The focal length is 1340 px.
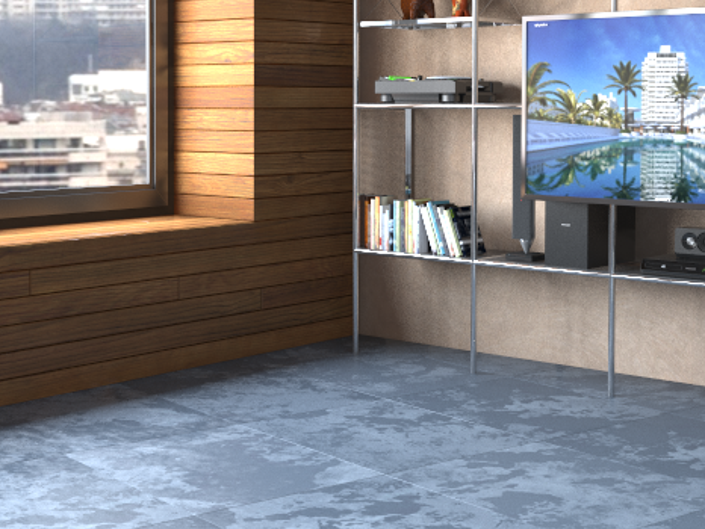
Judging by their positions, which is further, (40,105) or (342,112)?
(342,112)

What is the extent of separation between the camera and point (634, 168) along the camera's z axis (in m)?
4.40

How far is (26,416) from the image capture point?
429 cm

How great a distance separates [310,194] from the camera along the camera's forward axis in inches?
218

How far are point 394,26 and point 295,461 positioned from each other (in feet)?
7.33

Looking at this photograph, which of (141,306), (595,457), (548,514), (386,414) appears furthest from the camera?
(141,306)

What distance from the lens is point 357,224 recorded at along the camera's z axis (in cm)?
532

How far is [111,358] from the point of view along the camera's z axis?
15.6ft

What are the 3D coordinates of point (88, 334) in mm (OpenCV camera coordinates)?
(-920, 244, 4677)

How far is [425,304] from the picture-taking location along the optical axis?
5.60m

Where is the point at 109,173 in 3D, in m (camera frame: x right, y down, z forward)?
(-0.97, -0.36, 5.30)

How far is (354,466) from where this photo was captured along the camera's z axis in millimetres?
3757

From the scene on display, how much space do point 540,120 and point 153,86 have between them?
1.69m

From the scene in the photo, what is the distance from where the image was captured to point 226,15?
528 centimetres

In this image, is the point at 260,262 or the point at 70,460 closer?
the point at 70,460

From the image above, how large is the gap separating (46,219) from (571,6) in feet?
7.03

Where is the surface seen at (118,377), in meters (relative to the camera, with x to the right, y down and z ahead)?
(-0.83, 0.40, 4.81)

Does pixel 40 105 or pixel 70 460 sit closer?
pixel 70 460

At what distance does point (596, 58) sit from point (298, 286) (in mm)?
1674

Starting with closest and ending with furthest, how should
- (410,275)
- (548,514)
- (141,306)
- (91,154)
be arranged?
1. (548,514)
2. (141,306)
3. (91,154)
4. (410,275)

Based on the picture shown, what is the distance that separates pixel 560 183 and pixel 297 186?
1279mm

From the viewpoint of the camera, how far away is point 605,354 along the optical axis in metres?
5.09

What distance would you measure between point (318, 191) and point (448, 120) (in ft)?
2.01
